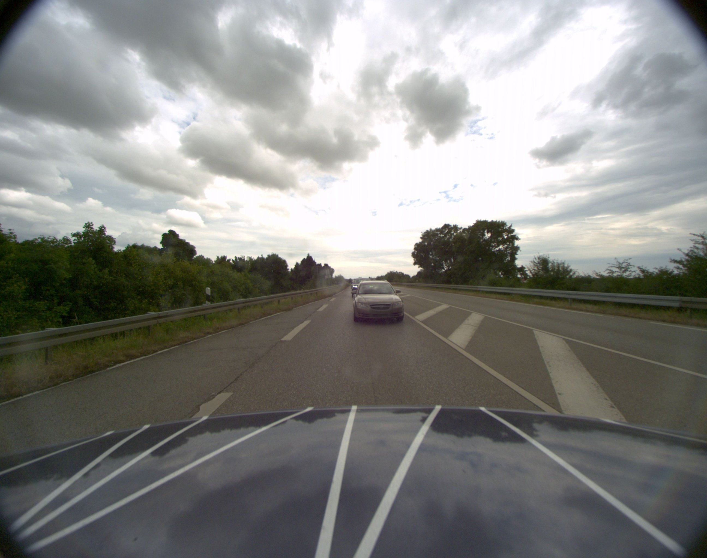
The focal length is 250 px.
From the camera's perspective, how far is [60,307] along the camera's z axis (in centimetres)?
1239

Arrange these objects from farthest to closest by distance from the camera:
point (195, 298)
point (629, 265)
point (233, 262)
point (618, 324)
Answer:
point (233, 262) → point (195, 298) → point (629, 265) → point (618, 324)

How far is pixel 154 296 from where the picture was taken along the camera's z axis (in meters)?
16.2

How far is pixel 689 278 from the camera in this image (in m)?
8.68

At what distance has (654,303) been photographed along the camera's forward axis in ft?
26.3

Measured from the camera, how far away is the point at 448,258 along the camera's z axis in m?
37.4

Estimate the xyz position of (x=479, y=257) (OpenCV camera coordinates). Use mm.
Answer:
(16065, -3104, 32088)

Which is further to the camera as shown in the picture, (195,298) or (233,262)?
(233,262)

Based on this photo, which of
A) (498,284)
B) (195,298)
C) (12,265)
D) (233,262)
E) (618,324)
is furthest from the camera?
(233,262)

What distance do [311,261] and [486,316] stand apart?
45.2 metres

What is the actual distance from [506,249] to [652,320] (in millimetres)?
21548

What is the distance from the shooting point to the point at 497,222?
28.5m

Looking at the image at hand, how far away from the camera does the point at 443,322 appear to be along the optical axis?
9.00 meters

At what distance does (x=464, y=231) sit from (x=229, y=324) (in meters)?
36.2

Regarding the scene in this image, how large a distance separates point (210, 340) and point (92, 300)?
12281mm

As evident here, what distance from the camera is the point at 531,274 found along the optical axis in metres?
16.1

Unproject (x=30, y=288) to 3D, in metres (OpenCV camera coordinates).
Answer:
(-14.52, 0.30, 11.12)

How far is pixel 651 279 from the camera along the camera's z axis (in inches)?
377

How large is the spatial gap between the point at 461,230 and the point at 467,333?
29.1m

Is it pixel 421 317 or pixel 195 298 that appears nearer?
pixel 421 317

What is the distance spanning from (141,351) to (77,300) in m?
11.5

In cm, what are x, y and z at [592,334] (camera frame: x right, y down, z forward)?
(640, 142, 669)

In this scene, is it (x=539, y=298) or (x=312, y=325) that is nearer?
(x=312, y=325)
